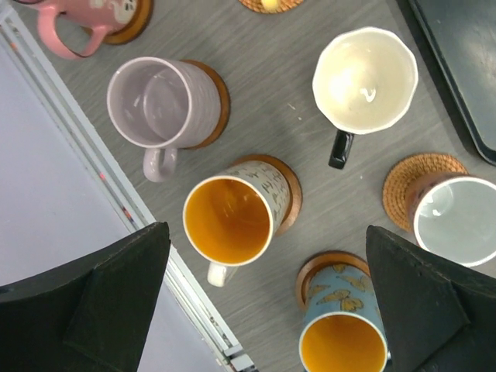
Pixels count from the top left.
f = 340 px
(1) What's the approach distance from the fingertips to the blue mug at pixel (343, 336)? Report lengths in metres.
Solution: Around 0.027 m to go.
(2) By how much, and which way, is the blue mug at pixel (343, 336) off to the side of the gripper? Report lengths in metres.
Solution: Approximately 0.081 m to the right.
